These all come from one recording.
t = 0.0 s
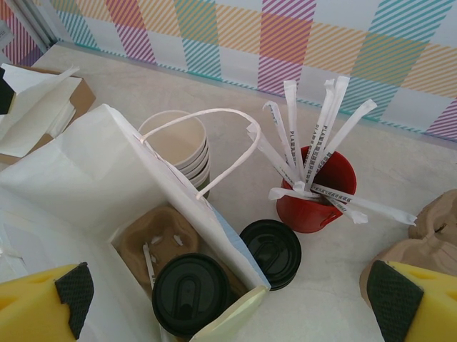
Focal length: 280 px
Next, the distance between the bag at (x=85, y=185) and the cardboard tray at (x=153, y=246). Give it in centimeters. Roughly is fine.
19 centimetres
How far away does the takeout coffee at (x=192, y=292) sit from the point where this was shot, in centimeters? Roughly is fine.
31 centimetres
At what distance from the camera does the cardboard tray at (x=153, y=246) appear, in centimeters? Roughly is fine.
46 centimetres
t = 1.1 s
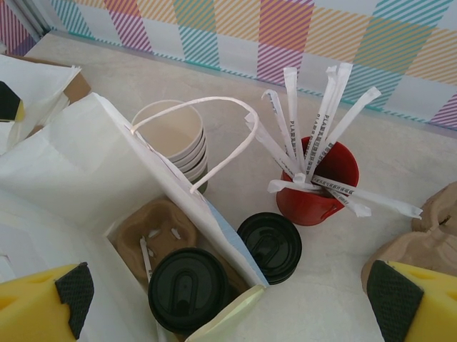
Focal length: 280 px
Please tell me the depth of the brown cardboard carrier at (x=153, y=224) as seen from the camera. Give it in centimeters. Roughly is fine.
44 centimetres
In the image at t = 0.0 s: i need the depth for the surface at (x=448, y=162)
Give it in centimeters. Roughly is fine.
50 centimetres
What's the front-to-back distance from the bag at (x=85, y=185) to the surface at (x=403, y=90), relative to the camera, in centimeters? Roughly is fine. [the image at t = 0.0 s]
20 centimetres
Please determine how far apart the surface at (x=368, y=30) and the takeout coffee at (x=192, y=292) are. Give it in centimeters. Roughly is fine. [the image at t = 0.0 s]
46 centimetres
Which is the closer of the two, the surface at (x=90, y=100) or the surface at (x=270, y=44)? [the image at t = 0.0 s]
the surface at (x=270, y=44)
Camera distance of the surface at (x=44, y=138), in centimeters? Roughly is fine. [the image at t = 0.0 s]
51 centimetres
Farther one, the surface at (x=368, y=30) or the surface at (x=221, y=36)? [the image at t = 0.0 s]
the surface at (x=221, y=36)
